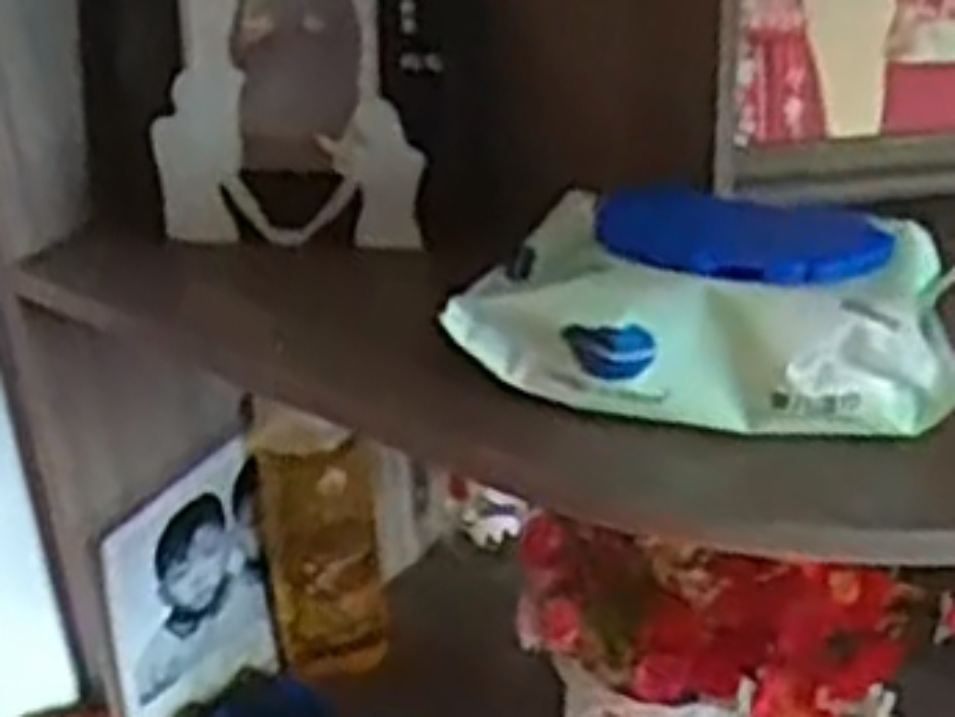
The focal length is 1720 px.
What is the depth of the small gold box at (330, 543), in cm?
108.8
